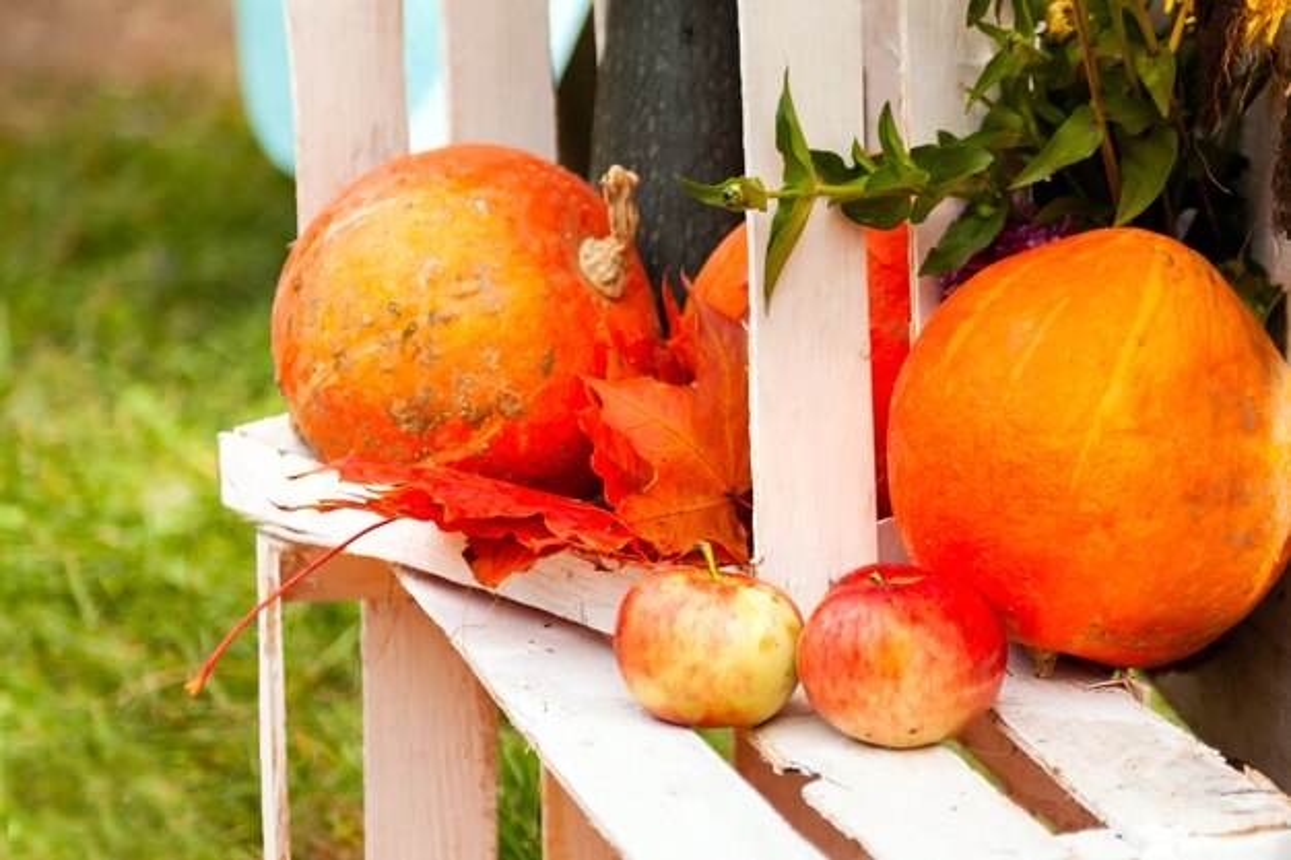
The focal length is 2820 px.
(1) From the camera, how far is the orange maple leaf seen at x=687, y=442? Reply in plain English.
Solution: The camera is separated from the orange maple leaf seen at x=687, y=442 by 1132 millimetres.
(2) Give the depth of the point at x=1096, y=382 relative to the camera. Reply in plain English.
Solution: The camera is separated from the point at x=1096, y=382 by 1035 millimetres.
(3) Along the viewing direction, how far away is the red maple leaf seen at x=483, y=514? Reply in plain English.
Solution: The camera sees the red maple leaf seen at x=483, y=514 at a depth of 1108 millimetres.
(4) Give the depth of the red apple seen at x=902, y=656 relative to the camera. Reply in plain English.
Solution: From the lens, the red apple seen at x=902, y=656 is about 1004 millimetres away.
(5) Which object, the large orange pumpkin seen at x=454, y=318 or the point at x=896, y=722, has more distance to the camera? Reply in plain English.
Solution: Of the large orange pumpkin seen at x=454, y=318 and the point at x=896, y=722, the one with the larger depth is the large orange pumpkin seen at x=454, y=318.
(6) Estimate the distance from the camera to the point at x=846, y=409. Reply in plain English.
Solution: The distance from the camera to the point at x=846, y=409 comes out to 1124 millimetres.
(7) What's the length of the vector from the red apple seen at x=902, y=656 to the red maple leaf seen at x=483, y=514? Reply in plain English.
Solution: In the real scene, the red apple seen at x=902, y=656 and the red maple leaf seen at x=483, y=514 are separated by 193 millimetres, point to point.
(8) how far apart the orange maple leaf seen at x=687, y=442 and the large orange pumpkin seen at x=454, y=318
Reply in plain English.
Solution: The Euclidean distance from the orange maple leaf seen at x=687, y=442 to the large orange pumpkin seen at x=454, y=318 measures 120 millimetres.
